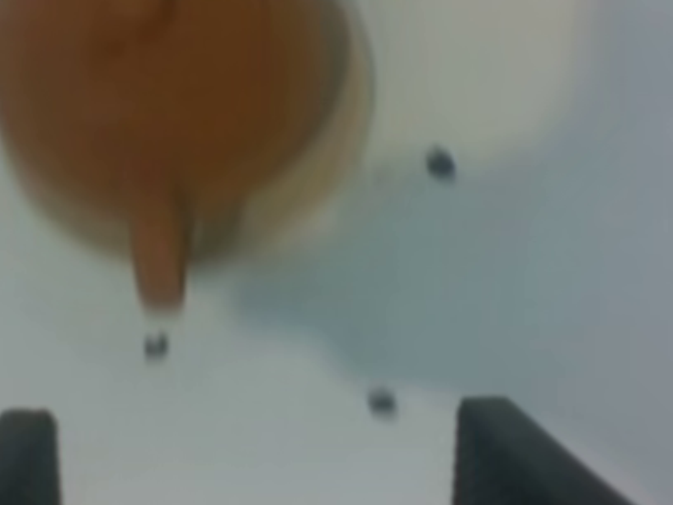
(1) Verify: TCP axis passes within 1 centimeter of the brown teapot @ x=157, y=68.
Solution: No.
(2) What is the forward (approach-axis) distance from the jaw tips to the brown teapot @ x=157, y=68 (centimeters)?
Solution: 12.3 centimeters.
